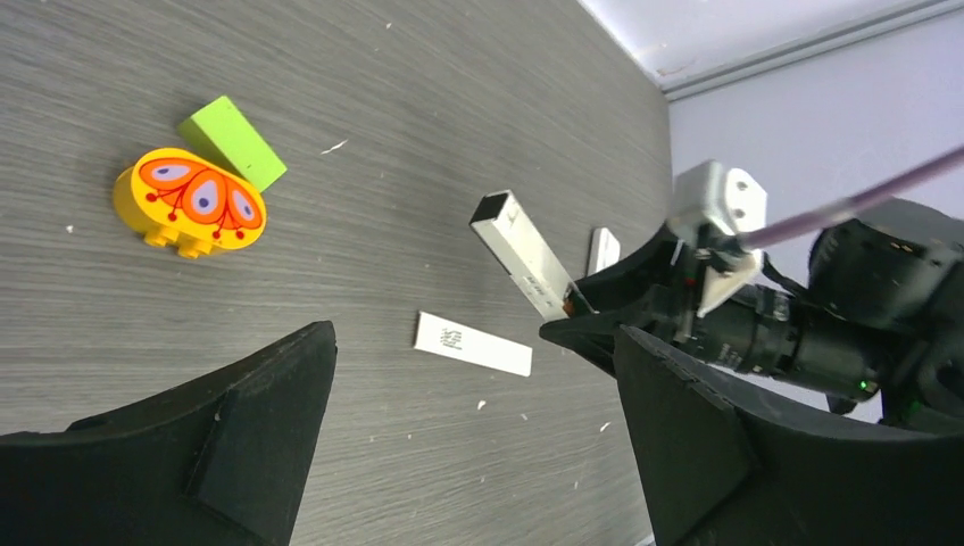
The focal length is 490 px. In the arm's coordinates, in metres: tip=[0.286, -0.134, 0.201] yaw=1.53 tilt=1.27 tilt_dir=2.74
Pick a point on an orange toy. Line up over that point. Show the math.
Orange toy: at (185, 204)
Where the gripper would land: (214, 358)
Offset right in the image ≈ -0.036 m
Offset up in the image ≈ 0.070 m
Image right, in the arm's axes = (cos(yaw), sin(yaw)) = (cos(1.53), sin(1.53)) = (0.041, 0.999)
Image up, in the arm's axes = (-sin(yaw), cos(yaw)) = (-0.999, 0.041)
Move = offset right × image right + offset up × image up = -0.036 × (0.041, 0.999) + 0.070 × (-0.999, 0.041) = (-0.071, -0.033) m
Target = tip + move = (0.286, -0.134) + (-0.071, -0.033) = (0.215, -0.167) m
Distance to move = √((-0.071)² + (-0.033)²) = 0.078 m
Lined up to begin with (within 0.02 m)? 0.078 ≥ 0.02, so no
